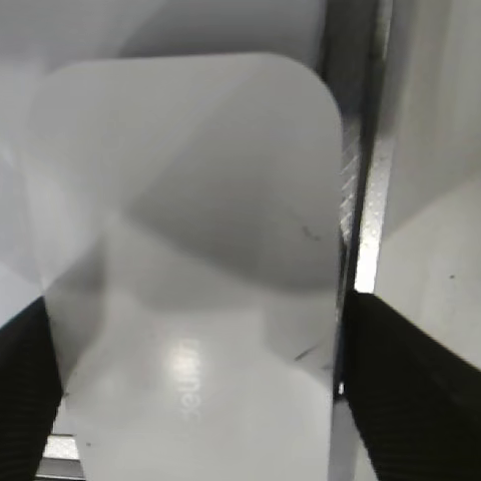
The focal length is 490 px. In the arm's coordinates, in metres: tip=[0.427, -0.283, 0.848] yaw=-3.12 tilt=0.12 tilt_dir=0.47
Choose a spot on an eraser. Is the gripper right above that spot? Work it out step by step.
Eraser: pixel (186, 272)
Spot straight below the gripper: (203, 325)
Offset right in the picture ≈ -0.003 m
Offset up in the picture ≈ 0.023 m
Picture right, in the arm's axes = (cos(yaw), sin(yaw)) = (cos(-3.12), sin(-3.12)) = (-1.000, -0.022)
Picture up, in the arm's axes = (-sin(yaw), cos(yaw)) = (0.022, -1.000)
Move = offset right · picture right + offset up · picture up = -0.003 · (-1.000, -0.022) + 0.023 · (0.022, -1.000) = (0.004, -0.023) m
Target = tip + move = (0.427, -0.283) + (0.004, -0.023) = (0.431, -0.306) m
Length of the move = √(0.004² + (-0.023)²) = 0.023 m
Lined up (within 0.02 m)? 0.023 ≥ 0.02, so no
